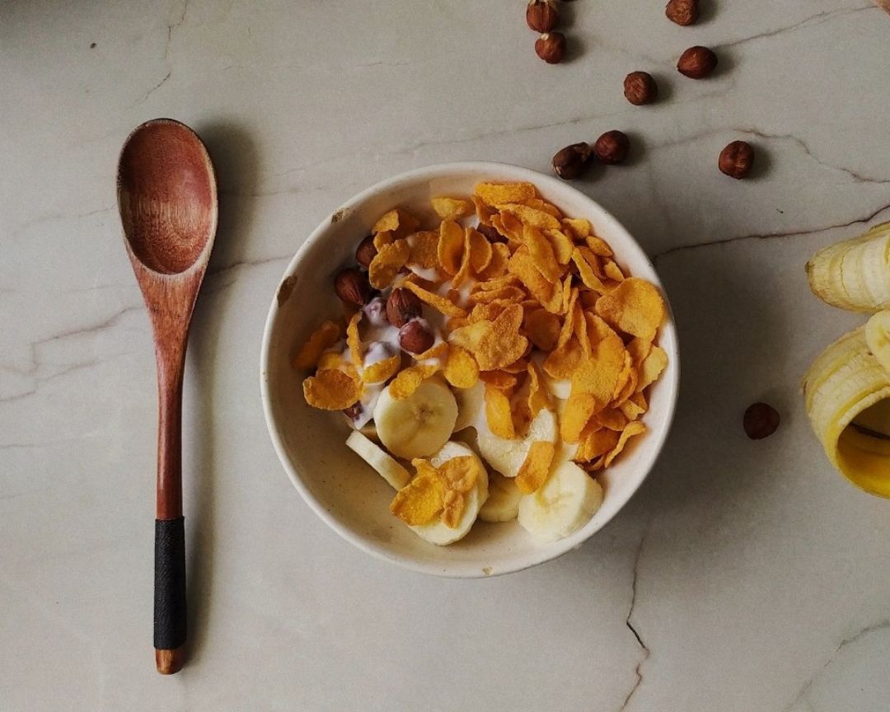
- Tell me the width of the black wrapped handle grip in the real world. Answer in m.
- approximately 0.011 meters
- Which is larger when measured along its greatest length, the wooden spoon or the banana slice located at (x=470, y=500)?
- the wooden spoon
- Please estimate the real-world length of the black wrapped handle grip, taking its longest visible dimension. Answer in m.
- approximately 0.049 meters
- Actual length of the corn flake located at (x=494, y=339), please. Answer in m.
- approximately 0.024 meters
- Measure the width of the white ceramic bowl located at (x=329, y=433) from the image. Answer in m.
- approximately 0.145 meters
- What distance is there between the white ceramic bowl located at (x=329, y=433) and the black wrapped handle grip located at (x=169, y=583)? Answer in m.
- approximately 0.087 meters
